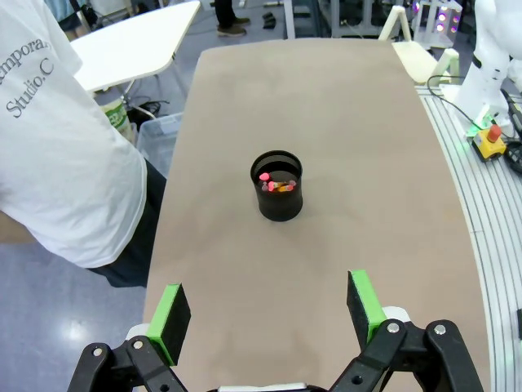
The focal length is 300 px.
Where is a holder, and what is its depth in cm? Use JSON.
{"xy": [277, 198], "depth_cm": 46.4}
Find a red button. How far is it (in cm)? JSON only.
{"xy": [489, 135], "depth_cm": 63.0}
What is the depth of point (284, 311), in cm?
45.0
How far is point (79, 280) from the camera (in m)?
1.54
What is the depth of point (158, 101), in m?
2.20
